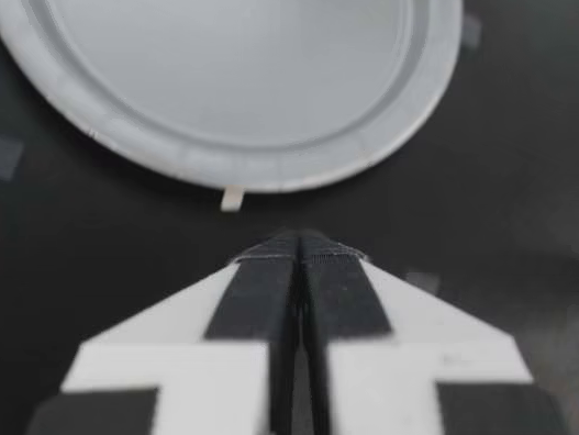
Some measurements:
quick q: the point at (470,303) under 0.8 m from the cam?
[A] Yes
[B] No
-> A
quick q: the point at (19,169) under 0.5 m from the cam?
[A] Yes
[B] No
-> A
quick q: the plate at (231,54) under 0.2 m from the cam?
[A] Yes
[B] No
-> B
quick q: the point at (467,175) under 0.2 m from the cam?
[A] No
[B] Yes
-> A
